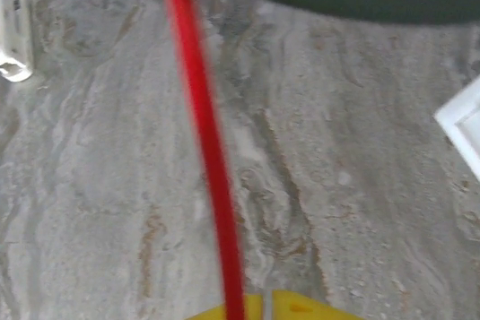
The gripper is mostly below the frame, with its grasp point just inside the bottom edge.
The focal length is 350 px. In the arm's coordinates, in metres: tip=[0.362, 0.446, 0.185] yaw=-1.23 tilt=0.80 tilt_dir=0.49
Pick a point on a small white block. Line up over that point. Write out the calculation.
Small white block: pixel (3, 12)
Going straight down, the gripper lands at: (302, 304)
Error right in the picture: about -0.270 m
Error up in the picture: about 0.268 m
Picture right, in the arm's axes = (cos(yaw), sin(yaw)) = (cos(-1.23), sin(-1.23)) = (0.334, -0.942)
Picture up, in the arm's axes = (-sin(yaw), cos(yaw)) = (0.942, 0.334)
Move = error right * picture right + error up * picture up = -0.270 * (0.334, -0.942) + 0.268 * (0.942, 0.334) = (0.162, 0.344) m
Target = tip + move = (0.362, 0.446) + (0.162, 0.344) = (0.524, 0.790) m
Length of the move = sqrt(0.162^2 + 0.344^2) = 0.380 m
Lined up before moving (within 0.02 m)? 0.380 >= 0.02, so no
